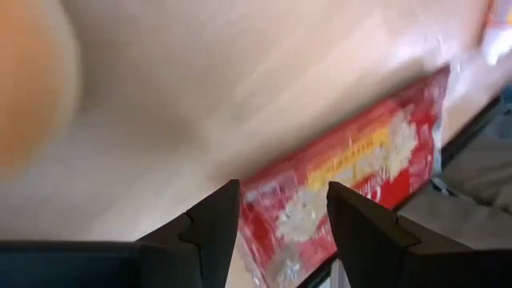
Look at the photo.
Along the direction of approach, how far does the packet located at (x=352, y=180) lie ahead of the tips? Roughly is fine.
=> 3 in
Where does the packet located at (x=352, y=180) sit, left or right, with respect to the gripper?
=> Right
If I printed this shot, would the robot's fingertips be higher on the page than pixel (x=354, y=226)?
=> Yes
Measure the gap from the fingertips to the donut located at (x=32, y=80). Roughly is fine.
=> 4 in
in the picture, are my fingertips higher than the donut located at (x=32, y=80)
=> No
